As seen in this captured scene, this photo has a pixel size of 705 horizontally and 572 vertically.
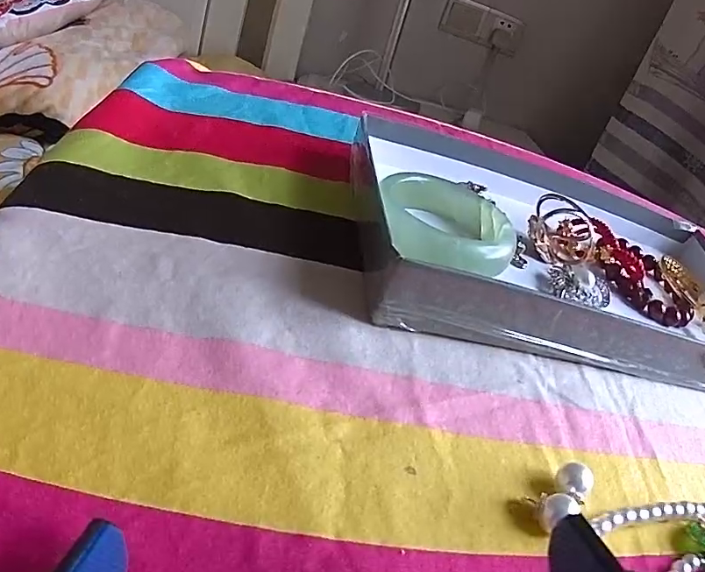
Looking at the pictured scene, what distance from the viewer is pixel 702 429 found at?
0.22m

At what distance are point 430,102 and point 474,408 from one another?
103.8 cm

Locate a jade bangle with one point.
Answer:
(445, 224)

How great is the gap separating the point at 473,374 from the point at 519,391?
21mm

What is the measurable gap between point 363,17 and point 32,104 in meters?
0.68

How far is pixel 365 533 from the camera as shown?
0.14m

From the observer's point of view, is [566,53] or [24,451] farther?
[566,53]

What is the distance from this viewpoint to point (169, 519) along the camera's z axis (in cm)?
12.8

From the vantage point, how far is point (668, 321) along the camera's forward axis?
0.29m

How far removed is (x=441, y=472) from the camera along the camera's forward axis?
0.540 ft

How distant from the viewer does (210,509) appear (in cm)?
13.4

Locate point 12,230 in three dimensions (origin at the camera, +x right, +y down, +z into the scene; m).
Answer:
(-0.149, -0.030, 0.206)

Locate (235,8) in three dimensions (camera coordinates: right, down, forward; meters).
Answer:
(-0.228, -0.573, 0.979)

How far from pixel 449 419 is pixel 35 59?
77.1 cm

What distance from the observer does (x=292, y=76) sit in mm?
1055

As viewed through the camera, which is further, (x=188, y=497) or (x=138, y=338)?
(x=138, y=338)

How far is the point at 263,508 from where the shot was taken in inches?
5.45
